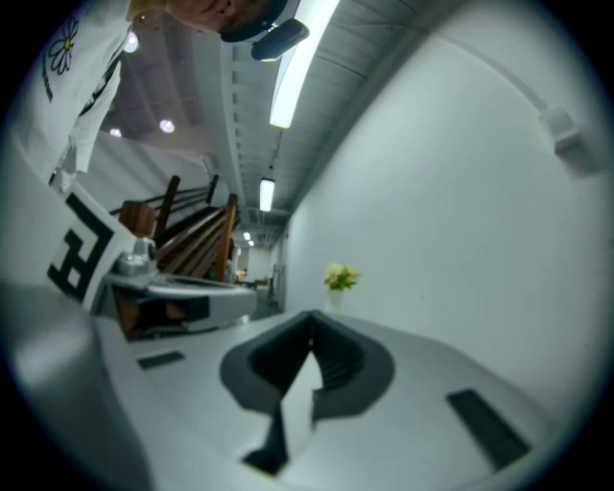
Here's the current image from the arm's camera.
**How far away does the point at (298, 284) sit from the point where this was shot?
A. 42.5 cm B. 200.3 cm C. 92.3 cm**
B

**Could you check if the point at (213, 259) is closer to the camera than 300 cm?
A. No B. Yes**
B

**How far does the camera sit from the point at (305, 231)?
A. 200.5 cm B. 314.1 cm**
A

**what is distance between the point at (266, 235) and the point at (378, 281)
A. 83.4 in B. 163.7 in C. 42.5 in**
B

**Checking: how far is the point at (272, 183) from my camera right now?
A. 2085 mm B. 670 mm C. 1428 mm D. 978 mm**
A

